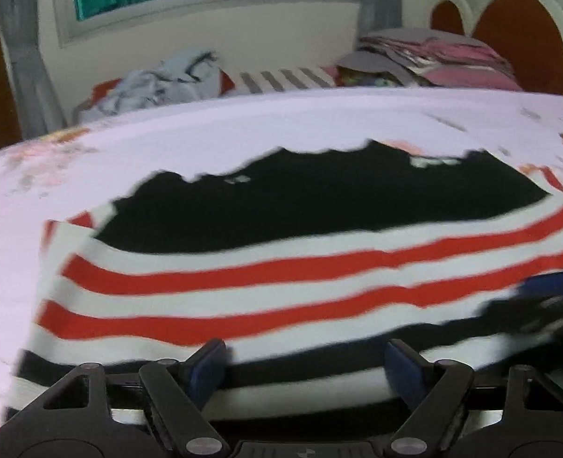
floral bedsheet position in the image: <261, 125>
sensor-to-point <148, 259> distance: 22.2 cm.
